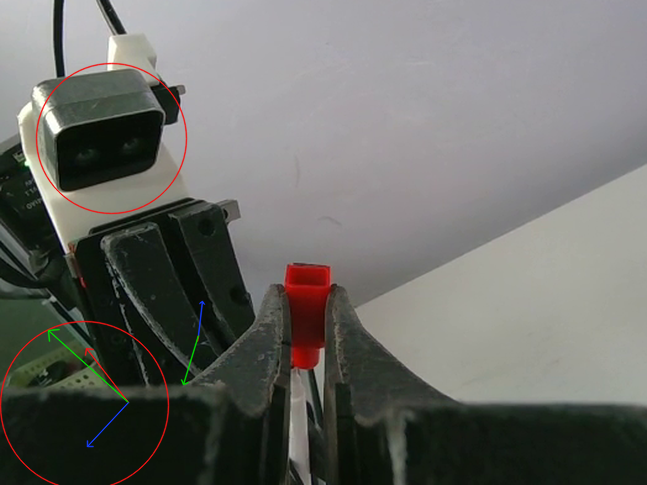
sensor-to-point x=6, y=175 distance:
23.7 cm
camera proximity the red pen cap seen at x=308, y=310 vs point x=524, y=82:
the red pen cap seen at x=308, y=310
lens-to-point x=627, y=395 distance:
44.3 cm
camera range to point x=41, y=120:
16.8 cm
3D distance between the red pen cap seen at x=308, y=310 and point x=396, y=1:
60.1 cm
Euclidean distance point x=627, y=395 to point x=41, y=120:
50.4 cm
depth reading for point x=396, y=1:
62.6 cm
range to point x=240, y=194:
71.0 cm
